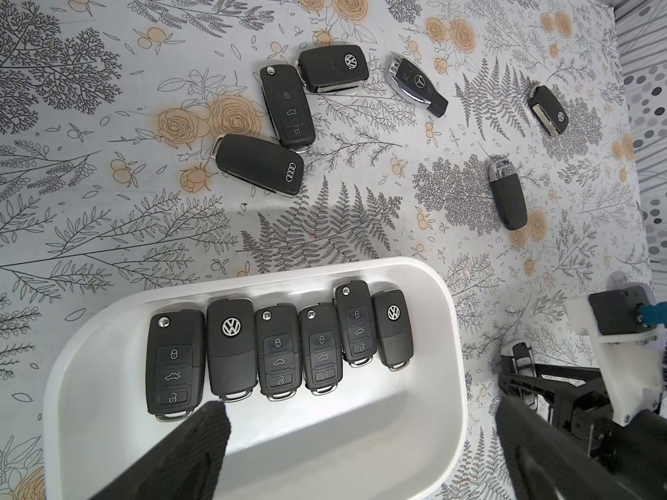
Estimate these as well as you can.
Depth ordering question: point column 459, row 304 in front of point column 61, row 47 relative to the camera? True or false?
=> False.
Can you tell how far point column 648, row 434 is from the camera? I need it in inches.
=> ~7.2 inches.
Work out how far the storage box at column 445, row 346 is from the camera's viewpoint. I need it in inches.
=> ~8.9 inches.
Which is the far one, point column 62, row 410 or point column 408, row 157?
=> Point column 408, row 157.
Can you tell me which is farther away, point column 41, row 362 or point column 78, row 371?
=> Point column 41, row 362.
